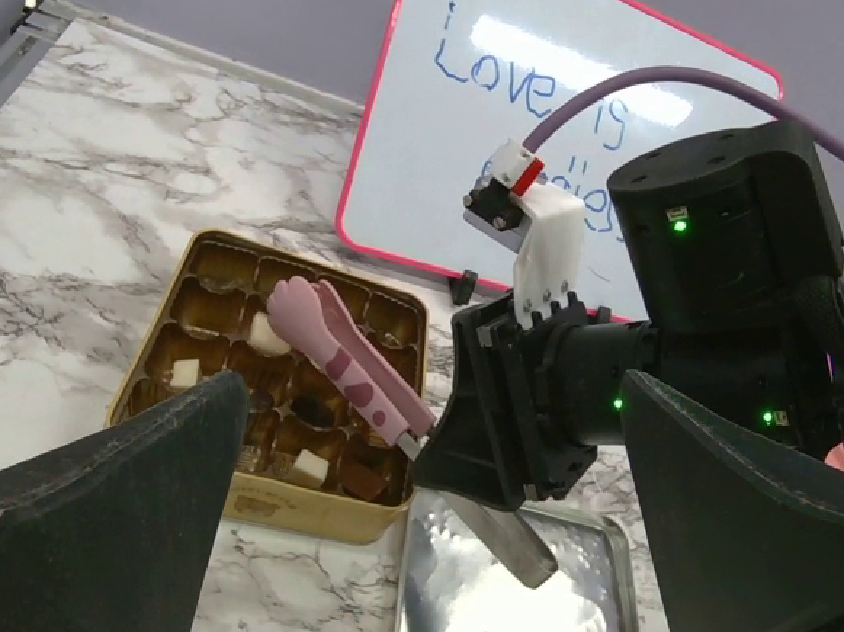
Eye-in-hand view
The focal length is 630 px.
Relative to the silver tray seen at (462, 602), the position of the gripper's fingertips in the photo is higher.
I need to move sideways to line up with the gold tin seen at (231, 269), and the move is 0.16 m left.
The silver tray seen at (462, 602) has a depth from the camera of 0.42 m.
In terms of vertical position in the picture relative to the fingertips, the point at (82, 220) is further up.
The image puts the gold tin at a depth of 0.46 m.
